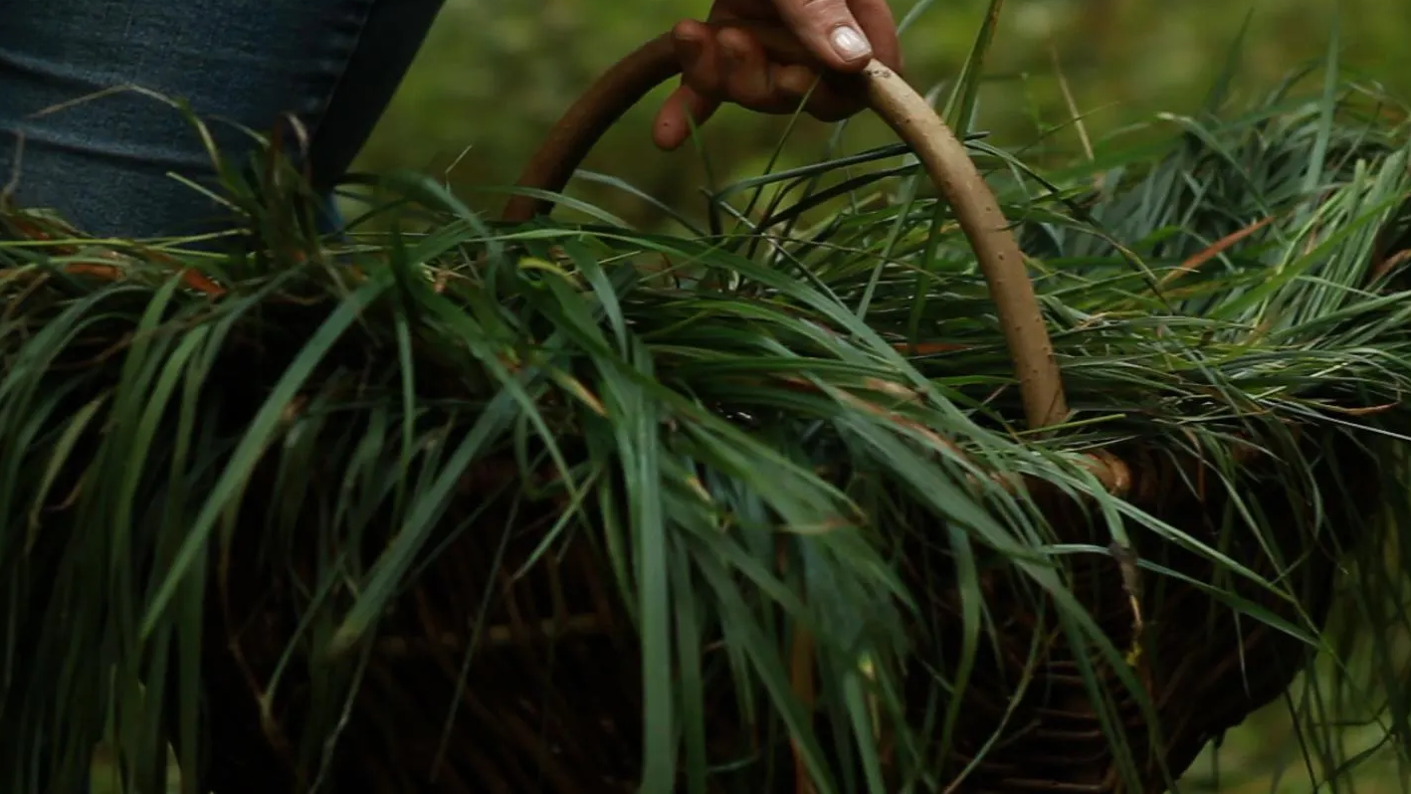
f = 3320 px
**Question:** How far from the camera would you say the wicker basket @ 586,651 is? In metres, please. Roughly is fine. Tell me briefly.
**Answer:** Roughly 1.2 m.

